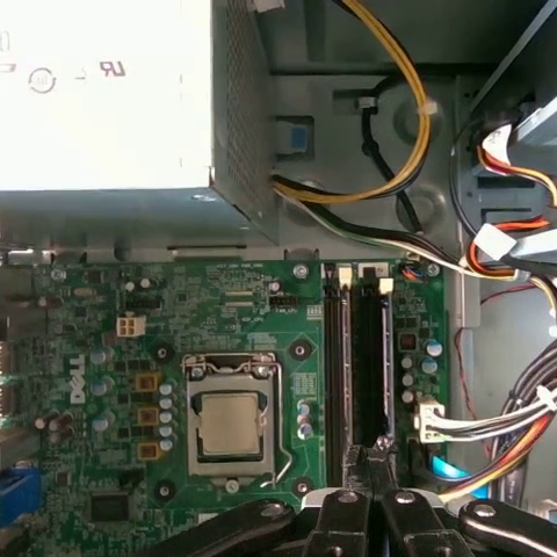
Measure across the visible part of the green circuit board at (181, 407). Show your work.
Actual size ≈ 16.7 cm
Endpoints: (15, 409), (323, 407)
Size in pixels = √((323 - 15)² + (409 - 407)²) = 308 px
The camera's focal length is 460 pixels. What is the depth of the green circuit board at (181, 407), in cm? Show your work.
Distance = focal length · actual size / size in pixels = 460 · 16.7 / 308 = 24.9 cm
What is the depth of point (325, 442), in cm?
24.9
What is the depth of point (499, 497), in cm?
20.6
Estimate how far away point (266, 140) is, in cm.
21.8
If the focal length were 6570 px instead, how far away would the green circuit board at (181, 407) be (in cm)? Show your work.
Distance = focal length · actual size / size in pixels = 6570 · 16.7 / 308 = 356.2 cm
